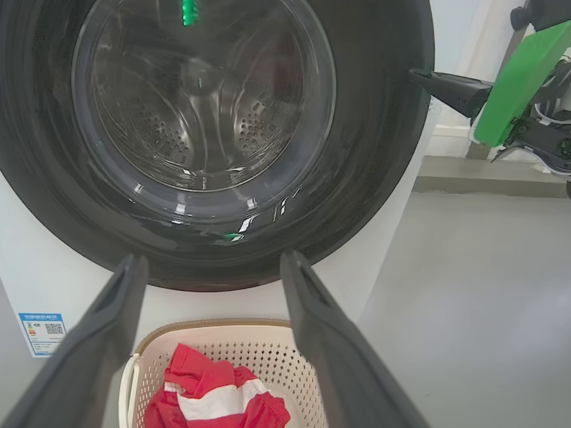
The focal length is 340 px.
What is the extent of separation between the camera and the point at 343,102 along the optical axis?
0.371m

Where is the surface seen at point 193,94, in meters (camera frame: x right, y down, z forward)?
(-0.108, -0.142, 0.379)

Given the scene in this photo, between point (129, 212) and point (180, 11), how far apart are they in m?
0.236

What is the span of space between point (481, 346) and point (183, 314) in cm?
59.3

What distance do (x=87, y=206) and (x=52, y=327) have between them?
264 mm

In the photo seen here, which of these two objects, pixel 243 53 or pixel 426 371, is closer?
pixel 243 53

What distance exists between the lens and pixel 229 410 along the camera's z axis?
379 millimetres

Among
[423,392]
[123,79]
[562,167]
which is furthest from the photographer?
[423,392]

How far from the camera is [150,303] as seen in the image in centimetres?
48.6

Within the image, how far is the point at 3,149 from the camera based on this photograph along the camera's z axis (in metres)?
0.297

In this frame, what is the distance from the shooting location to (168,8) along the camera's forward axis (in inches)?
12.11

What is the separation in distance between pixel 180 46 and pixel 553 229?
1.282 metres

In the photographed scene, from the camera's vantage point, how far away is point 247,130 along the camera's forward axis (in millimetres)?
414

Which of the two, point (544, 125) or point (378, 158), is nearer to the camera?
point (544, 125)

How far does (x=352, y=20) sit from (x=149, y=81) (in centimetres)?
22.3

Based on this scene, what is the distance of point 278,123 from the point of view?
41.0 centimetres

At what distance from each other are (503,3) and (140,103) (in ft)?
4.052

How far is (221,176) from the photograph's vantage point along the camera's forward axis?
440 mm

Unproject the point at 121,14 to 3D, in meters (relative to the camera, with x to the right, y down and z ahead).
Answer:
(-0.160, -0.199, 0.298)

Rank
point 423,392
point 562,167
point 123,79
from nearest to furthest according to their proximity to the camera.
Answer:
point 562,167, point 123,79, point 423,392

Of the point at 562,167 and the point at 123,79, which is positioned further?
the point at 123,79

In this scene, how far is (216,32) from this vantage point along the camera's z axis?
1.094ft

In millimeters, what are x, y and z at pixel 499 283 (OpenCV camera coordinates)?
(526, 172, 926)
